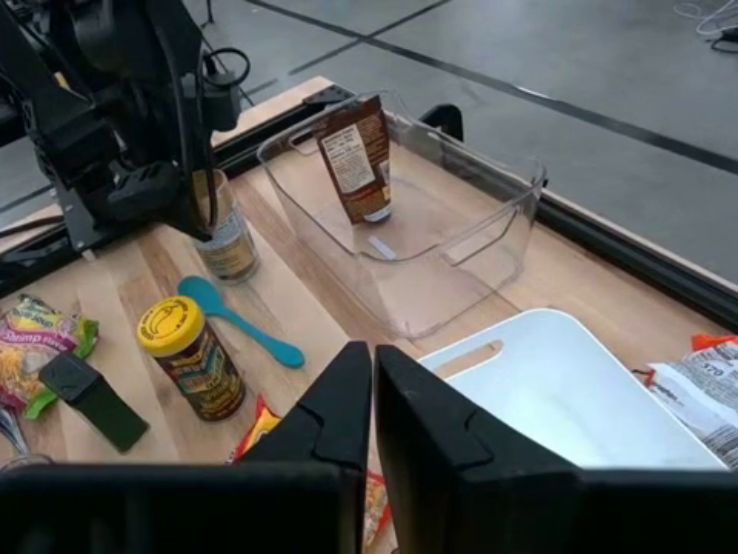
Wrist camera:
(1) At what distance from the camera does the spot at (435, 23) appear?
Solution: 3.485 meters.
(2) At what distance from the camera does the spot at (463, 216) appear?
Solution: 0.550 meters.
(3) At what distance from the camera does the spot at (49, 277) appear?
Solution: 0.598 meters.
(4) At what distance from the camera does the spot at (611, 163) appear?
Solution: 2.098 meters.
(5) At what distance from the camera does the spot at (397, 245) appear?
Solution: 0.536 meters.
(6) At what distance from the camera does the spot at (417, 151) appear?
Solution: 0.642 meters.
